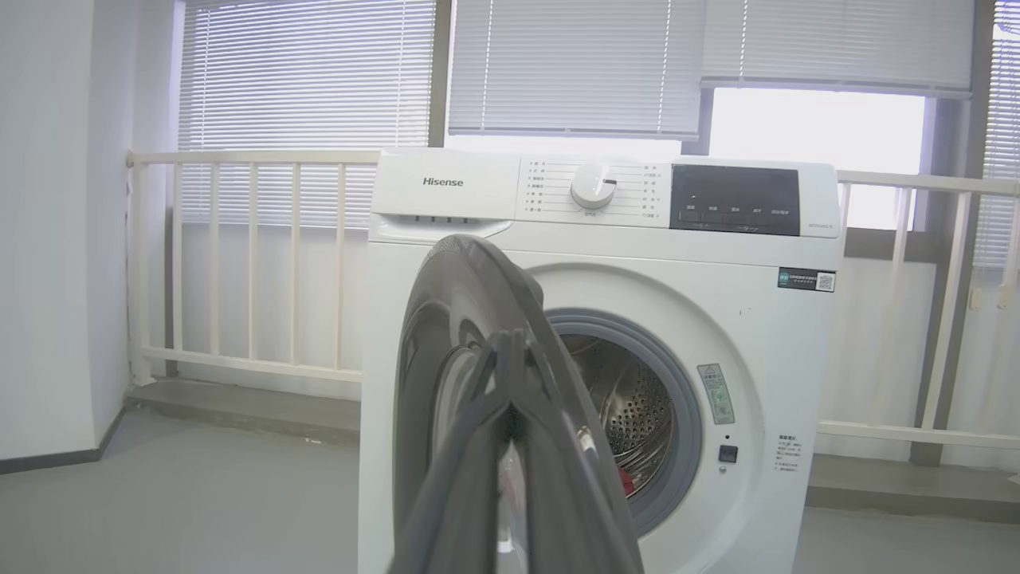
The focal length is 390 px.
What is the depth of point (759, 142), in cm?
126.0
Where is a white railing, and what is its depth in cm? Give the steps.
Position in the image: (193, 158)
Edge pixels: (253, 151), (254, 371)
Size in the image = √((254 − 253)² + (371 − 151)²) = 220 px
Actual size ≈ 80.6 cm
Distance from the camera = focal length × actual size ÷ size in the image = 390 × 80.6 ÷ 220 = 142.9 cm
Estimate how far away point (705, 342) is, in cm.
49.2
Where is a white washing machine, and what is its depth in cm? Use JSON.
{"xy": [678, 253], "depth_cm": 47.8}
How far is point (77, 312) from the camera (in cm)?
120.6
